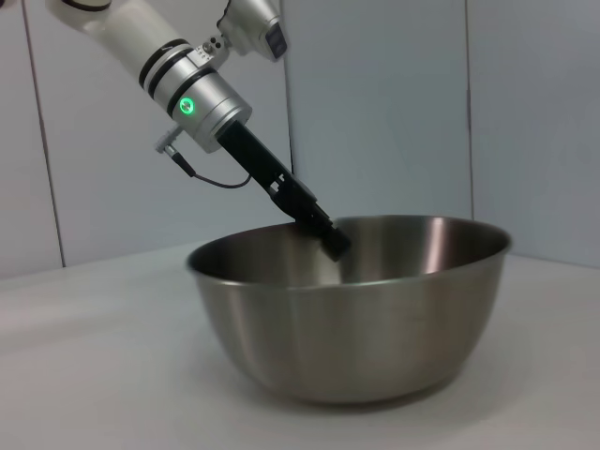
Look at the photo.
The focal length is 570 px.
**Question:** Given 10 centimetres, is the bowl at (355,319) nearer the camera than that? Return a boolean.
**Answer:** False

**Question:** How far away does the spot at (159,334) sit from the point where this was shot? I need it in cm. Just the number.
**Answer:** 50.6

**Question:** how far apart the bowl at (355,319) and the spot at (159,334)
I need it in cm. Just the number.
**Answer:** 26.2

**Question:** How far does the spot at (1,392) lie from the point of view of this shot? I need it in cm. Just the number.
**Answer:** 40.8

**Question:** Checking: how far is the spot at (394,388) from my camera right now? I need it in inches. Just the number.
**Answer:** 12.9

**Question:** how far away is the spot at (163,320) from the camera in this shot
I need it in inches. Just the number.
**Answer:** 21.5

